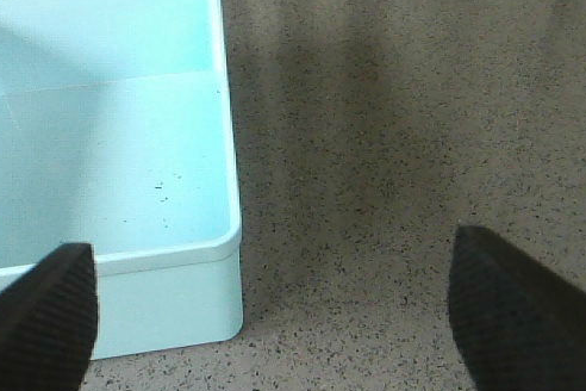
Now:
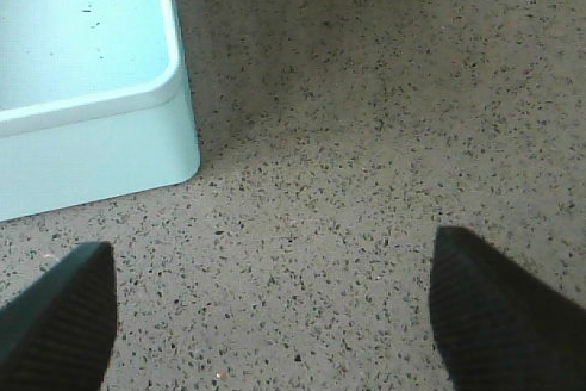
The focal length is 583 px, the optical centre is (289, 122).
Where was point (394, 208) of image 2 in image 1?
[417, 380]
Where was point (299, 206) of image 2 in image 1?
[329, 372]
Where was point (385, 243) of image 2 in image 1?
out of view
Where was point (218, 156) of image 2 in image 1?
[259, 319]
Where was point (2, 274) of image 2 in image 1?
out of view
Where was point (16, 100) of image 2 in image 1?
hidden
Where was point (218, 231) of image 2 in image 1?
[254, 390]
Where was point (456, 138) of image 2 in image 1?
hidden
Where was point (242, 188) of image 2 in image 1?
[278, 351]
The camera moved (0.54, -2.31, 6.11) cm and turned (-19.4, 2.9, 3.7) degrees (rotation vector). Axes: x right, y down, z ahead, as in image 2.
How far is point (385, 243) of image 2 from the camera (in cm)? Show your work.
Match in image 1: out of view, so can't triangulate
Depth by eye ~ 29.8 cm
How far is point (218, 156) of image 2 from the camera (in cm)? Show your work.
Match in image 1: (259, 319)
Lens distortion: small
Corrected for the turn = (259, 319) rotated by (19.4, -2.9, -3.7) degrees = (237, 117)
Disparity in y = 117 - 156 = -39 px
Pixels from centre = 117 - 122 = -5 px
Depth = (focal length * move down - pixels from centre * move ahead) / disparity = (583 * (-2.31) - (-5) * 6.11) / (-39) = (-1346.73 - (-30.55)) / (-39) = -1316.18 / (-39) = 33.7 cm
